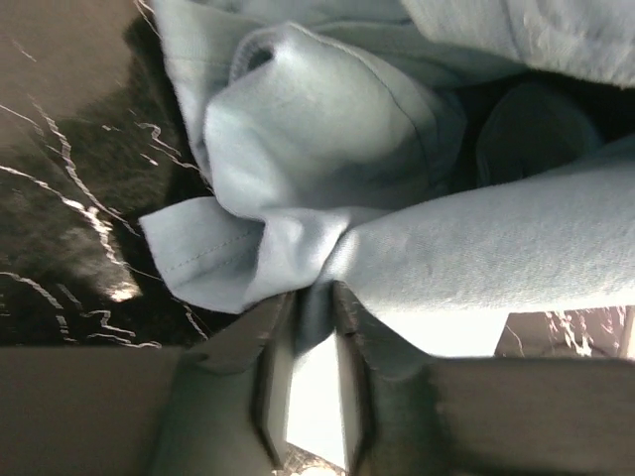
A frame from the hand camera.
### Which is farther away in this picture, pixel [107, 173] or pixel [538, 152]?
pixel [538, 152]

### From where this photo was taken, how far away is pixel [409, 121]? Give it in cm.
18.5 cm

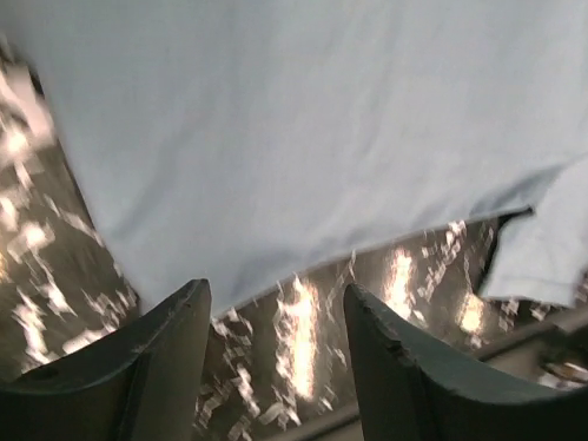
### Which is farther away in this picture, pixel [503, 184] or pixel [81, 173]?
pixel [503, 184]

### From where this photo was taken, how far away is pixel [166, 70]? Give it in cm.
22.1 cm

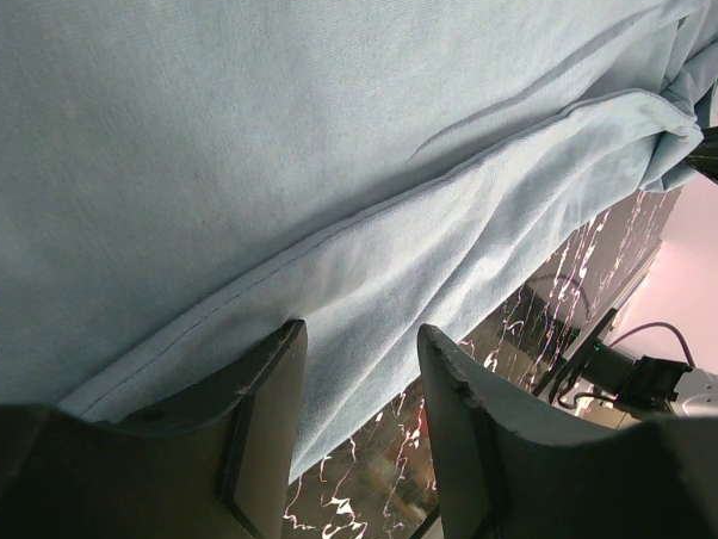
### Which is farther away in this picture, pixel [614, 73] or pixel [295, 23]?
pixel [614, 73]

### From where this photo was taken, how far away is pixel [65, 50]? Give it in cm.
7.8 cm

